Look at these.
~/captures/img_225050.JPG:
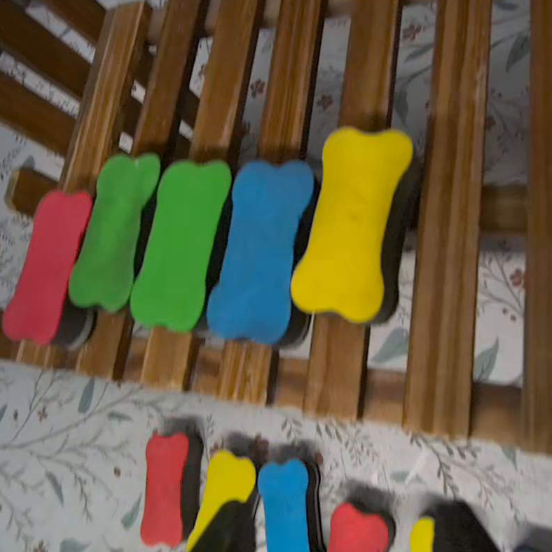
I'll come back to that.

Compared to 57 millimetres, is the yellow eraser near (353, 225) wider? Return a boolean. False
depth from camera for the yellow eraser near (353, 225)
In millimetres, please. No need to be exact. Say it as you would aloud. One hundred seventy-nine millimetres.
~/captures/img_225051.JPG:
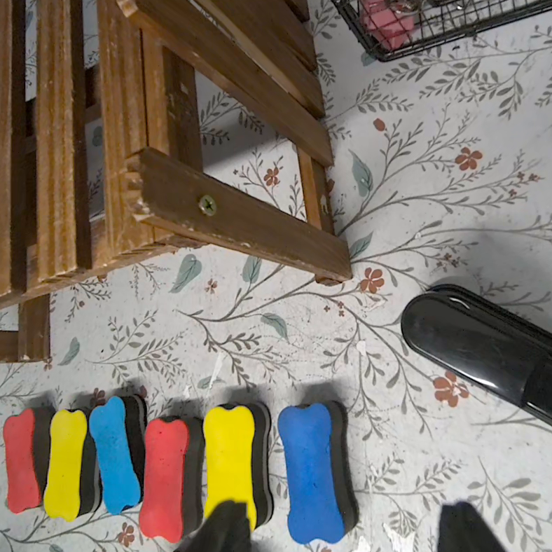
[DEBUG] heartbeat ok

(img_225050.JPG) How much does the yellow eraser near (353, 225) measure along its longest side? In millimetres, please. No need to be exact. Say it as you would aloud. Sixty-nine millimetres.
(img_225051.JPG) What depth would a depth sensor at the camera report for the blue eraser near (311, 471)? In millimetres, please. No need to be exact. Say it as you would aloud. Two hundred seventy-one millimetres.
